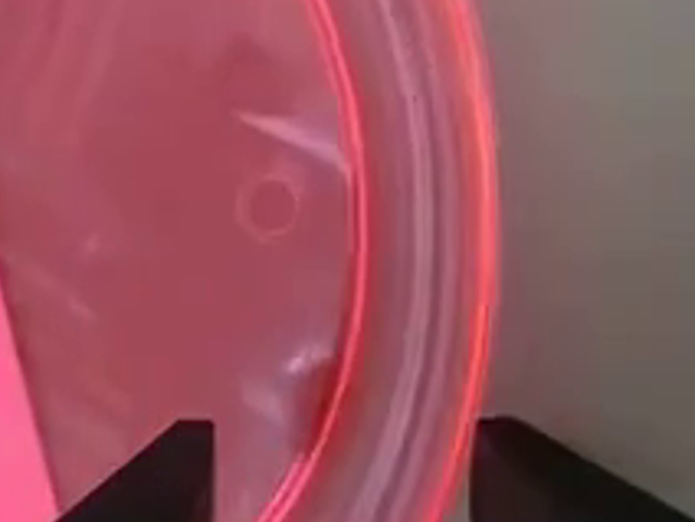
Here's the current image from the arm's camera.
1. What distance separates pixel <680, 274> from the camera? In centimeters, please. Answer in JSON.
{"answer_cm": 10}
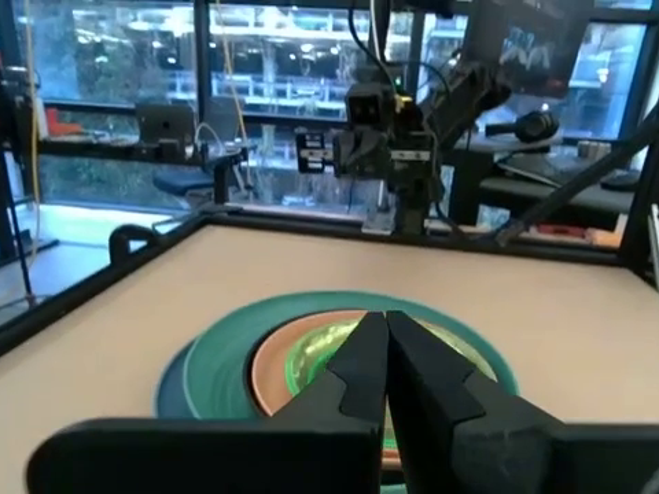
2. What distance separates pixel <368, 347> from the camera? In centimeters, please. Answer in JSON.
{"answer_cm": 8}
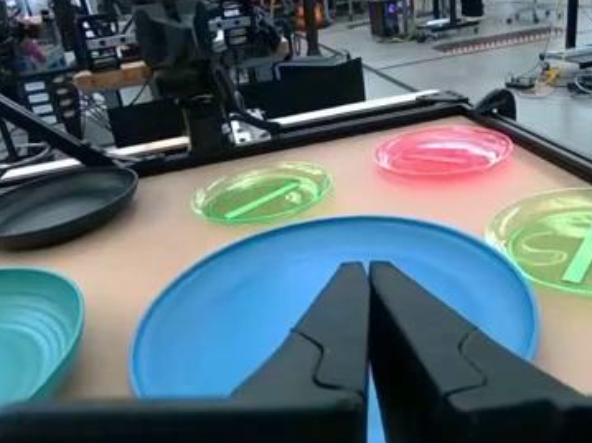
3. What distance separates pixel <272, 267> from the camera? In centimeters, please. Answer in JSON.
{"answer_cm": 44}
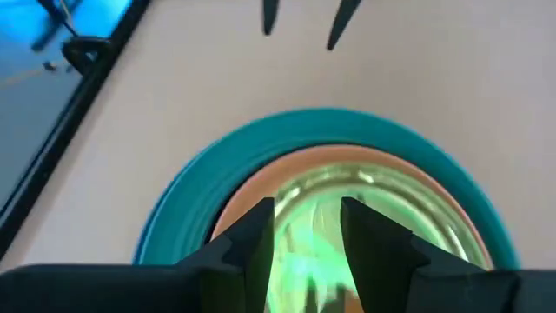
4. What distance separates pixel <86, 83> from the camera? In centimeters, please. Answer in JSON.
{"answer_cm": 38}
